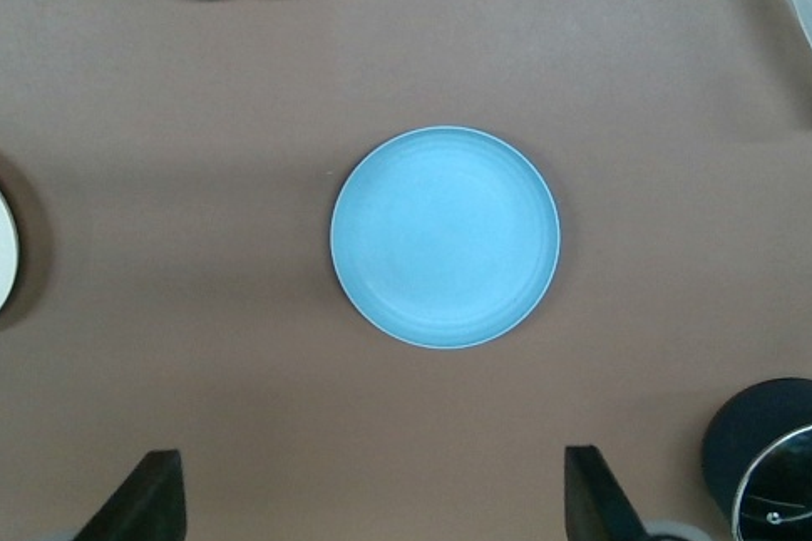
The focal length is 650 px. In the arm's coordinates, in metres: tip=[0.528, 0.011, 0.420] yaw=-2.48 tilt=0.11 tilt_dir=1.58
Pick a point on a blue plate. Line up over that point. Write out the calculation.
Blue plate: at (446, 226)
Going straight down, the gripper lands at: (432, 193)
Offset right in the picture: about 0.012 m
Offset up in the picture: about -0.031 m
Picture right, in the arm's axes = (cos(yaw), sin(yaw)) = (cos(-2.48), sin(-2.48)) = (-0.789, -0.614)
Picture up, in the arm's axes = (-sin(yaw), cos(yaw)) = (0.614, -0.789)
Move = offset right * picture right + offset up * picture up = 0.012 * (-0.789, -0.614) + (-0.031) * (0.614, -0.789) = (-0.029, 0.017) m
Target = tip + move = (0.528, 0.011) + (-0.029, 0.017) = (0.499, 0.028) m
Length of the move = sqrt((-0.029)^2 + 0.017^2) = 0.034 m
Lined up before moving (within 0.02 m)? 0.034 >= 0.02, so no
